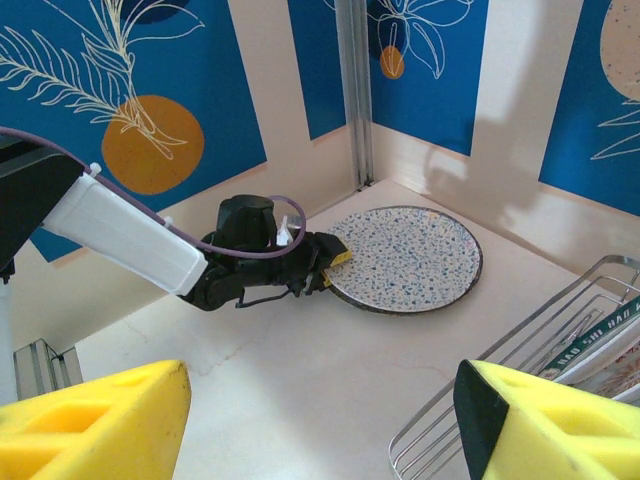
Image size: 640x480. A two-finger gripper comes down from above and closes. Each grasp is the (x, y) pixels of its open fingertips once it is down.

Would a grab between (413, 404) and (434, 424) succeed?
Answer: Yes

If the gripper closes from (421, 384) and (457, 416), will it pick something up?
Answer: Yes

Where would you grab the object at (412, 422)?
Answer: [[410, 396], [444, 425]]

